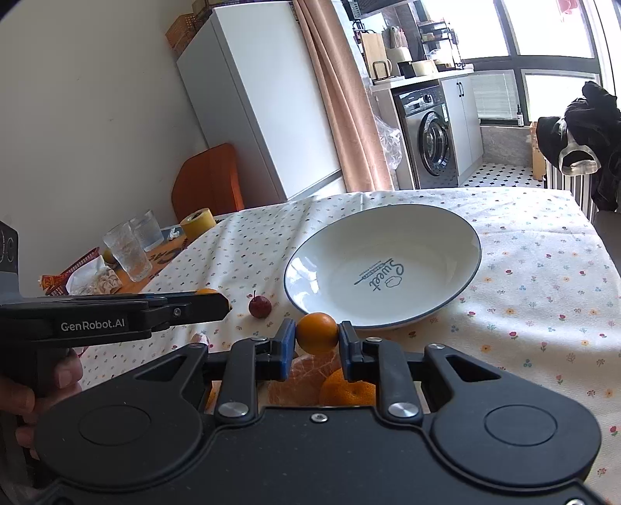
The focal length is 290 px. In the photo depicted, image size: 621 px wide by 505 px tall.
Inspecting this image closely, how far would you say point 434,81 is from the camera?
1.608 meters

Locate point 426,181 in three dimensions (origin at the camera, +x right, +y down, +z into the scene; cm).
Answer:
(68.8, -48.1, 171.8)

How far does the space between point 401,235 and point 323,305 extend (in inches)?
5.31

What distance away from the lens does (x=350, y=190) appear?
51.21 inches

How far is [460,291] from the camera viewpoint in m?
0.207

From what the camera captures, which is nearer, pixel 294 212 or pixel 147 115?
pixel 294 212

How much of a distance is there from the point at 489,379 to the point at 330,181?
123.6 cm

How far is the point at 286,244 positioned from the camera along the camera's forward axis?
1.488 ft

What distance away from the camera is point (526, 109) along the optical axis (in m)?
1.795

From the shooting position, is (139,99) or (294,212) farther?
(139,99)

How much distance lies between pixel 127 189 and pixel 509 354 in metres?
1.492

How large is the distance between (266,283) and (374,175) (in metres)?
1.094

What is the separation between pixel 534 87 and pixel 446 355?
2809 millimetres

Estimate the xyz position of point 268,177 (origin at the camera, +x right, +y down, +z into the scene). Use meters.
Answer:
(-0.199, -0.313, 1.112)

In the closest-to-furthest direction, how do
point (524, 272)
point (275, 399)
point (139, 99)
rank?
1. point (275, 399)
2. point (524, 272)
3. point (139, 99)

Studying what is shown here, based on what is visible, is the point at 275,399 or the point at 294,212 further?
the point at 294,212

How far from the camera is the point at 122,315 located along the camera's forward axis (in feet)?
0.356

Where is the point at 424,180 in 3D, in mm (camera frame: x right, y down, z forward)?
(660, -478, 1694)

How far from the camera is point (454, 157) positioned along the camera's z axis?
1.886m

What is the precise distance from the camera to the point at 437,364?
76 millimetres

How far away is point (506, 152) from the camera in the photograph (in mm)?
2116

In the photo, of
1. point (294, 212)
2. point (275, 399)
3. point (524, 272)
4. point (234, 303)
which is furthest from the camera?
point (294, 212)

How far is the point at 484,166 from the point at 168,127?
2.518 m
